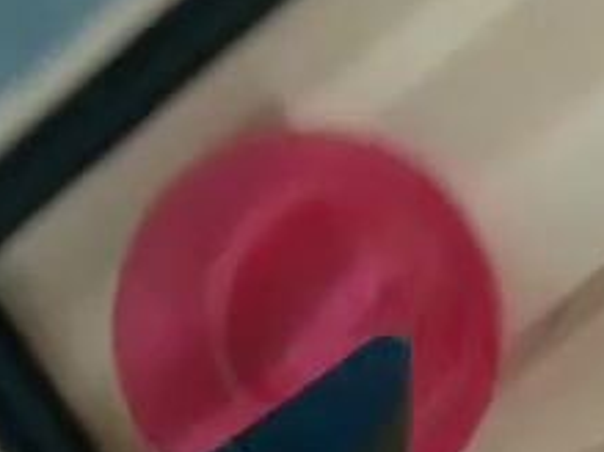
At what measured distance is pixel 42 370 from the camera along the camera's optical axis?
0.35 meters

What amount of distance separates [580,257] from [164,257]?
0.483 feet

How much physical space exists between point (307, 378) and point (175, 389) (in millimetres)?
49

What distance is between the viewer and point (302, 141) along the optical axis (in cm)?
31.9

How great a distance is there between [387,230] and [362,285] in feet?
0.07

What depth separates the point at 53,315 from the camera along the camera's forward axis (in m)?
0.35

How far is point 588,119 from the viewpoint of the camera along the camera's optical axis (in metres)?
0.29

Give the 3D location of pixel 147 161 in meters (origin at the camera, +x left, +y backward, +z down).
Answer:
(0.054, -0.338, -0.023)

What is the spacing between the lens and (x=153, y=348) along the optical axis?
332mm

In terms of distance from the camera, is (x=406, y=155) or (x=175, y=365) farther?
(x=175, y=365)

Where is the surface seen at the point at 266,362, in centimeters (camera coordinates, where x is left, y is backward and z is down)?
(1.1, -31.9, 4.8)

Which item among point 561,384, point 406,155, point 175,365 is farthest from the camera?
point 175,365

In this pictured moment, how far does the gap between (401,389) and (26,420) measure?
26.9 cm

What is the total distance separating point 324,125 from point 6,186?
4.53 inches

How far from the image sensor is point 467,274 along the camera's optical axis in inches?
11.71

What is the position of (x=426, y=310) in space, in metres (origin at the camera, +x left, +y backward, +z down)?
(-0.043, -0.301, 0.029)

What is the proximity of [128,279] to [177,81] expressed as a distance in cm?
7.3

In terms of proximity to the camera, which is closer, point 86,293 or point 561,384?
point 561,384

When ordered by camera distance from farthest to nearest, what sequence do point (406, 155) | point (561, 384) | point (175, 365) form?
point (175, 365), point (406, 155), point (561, 384)

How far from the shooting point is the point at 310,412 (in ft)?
0.27

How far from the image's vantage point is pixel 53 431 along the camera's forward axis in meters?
0.33

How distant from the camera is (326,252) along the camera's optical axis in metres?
0.31

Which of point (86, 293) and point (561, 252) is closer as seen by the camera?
point (561, 252)
